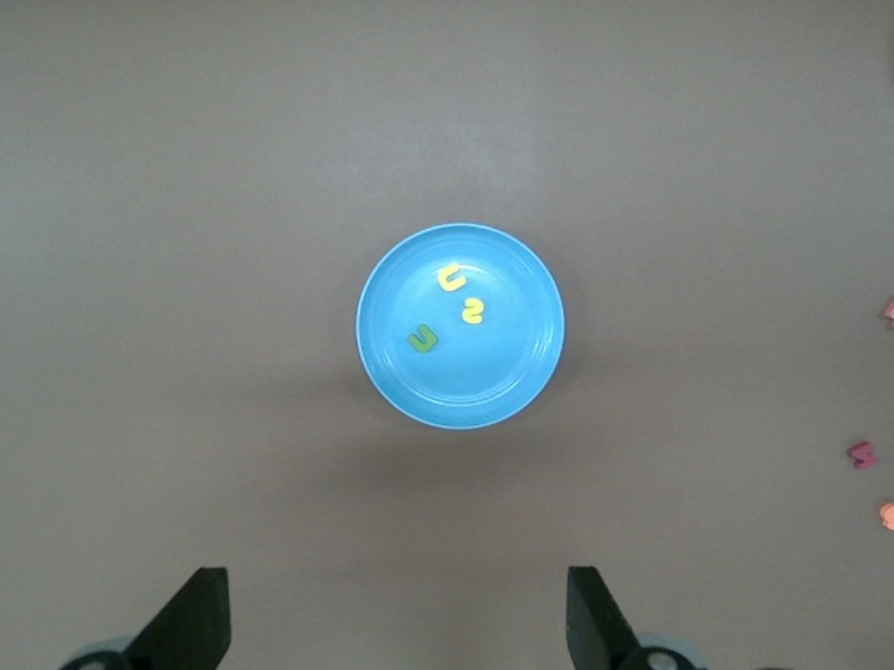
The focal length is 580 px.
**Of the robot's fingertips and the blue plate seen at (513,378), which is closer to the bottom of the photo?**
the robot's fingertips

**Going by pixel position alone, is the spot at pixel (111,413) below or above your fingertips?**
above

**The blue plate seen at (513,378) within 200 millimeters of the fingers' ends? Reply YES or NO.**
NO

